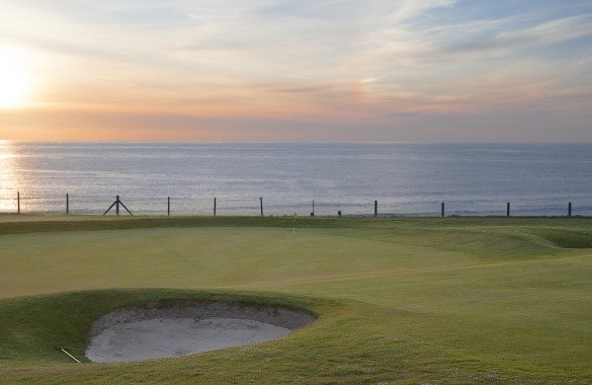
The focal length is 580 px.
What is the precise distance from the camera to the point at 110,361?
516 inches

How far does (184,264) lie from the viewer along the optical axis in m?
22.5

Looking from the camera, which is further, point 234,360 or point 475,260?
point 475,260

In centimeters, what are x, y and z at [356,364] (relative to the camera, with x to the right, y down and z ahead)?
(103, 294, 996)

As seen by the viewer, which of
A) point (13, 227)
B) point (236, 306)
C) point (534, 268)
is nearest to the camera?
point (236, 306)

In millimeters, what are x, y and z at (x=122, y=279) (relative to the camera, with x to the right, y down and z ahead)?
(-6059, 3034, 19989)

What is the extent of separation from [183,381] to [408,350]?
407 cm

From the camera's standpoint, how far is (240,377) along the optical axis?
30.7ft

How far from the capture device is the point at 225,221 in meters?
35.0

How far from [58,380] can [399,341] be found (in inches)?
241

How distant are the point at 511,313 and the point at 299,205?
217 ft

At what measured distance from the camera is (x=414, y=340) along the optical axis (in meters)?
11.2

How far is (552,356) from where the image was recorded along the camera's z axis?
10110 millimetres

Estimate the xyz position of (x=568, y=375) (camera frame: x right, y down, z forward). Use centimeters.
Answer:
(414, 279, 904)

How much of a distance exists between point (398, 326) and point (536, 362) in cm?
315

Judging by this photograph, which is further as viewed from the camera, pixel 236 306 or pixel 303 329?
pixel 236 306

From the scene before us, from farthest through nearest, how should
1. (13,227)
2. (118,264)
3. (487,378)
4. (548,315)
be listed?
(13,227)
(118,264)
(548,315)
(487,378)

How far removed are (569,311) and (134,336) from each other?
10.4m

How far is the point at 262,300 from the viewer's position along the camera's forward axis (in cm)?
1563

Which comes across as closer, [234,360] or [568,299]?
[234,360]

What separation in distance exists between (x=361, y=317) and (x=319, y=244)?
1393cm

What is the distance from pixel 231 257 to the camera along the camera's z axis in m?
24.1

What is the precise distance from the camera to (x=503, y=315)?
13.1 metres
